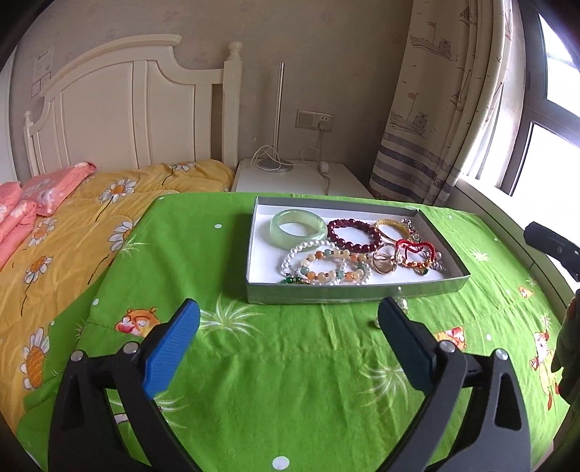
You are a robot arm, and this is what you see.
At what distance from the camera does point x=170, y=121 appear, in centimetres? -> Estimated at 81.0 cm.
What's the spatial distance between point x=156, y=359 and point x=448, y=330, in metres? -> Somewhere around 0.281 m.
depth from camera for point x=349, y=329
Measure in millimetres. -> Close to 203 mm.
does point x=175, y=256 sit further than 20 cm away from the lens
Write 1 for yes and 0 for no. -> 1
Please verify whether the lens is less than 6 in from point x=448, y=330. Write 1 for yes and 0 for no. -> 0
